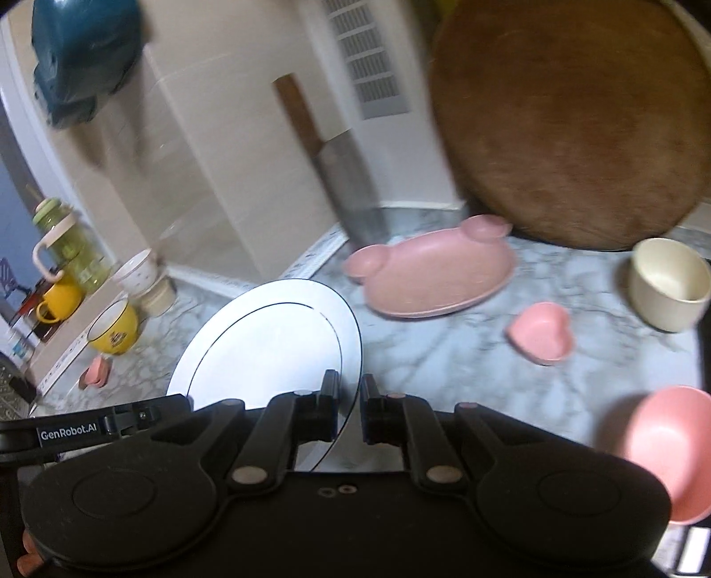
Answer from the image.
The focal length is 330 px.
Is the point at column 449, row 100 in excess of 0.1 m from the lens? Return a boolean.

True

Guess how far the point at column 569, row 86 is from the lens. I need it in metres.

I'd say 0.232 m.

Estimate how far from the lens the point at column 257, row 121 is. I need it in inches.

That's 13.3 in.

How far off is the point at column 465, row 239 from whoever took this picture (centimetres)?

43.9 cm.

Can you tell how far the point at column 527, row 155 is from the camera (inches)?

The depth is 12.7 in.

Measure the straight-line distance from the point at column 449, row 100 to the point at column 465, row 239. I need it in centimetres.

I get 19.5 cm.

